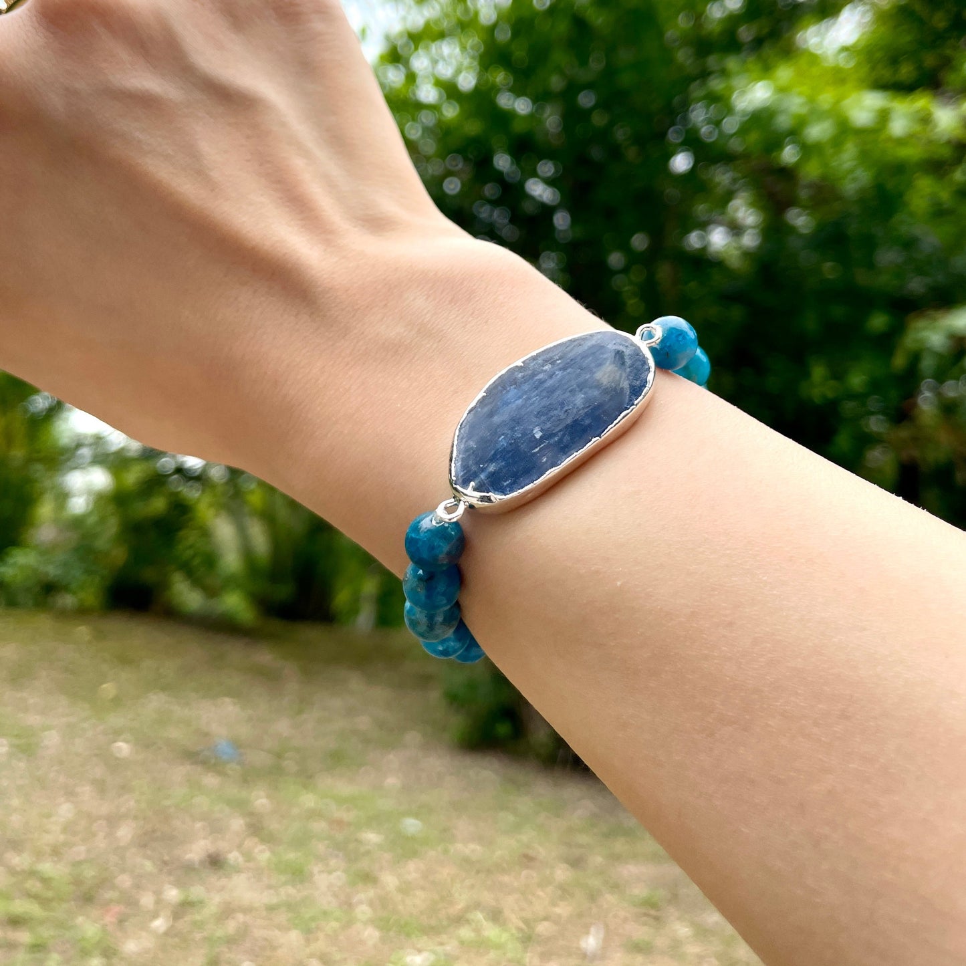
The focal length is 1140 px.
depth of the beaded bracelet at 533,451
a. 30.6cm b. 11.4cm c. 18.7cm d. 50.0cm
c. 18.7cm

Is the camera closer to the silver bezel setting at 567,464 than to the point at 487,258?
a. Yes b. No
a. Yes

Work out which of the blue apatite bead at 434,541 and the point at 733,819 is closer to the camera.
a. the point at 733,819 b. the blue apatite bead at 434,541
a. the point at 733,819

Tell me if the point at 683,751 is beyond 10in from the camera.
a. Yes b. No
b. No

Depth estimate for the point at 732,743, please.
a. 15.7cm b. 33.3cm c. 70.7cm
a. 15.7cm

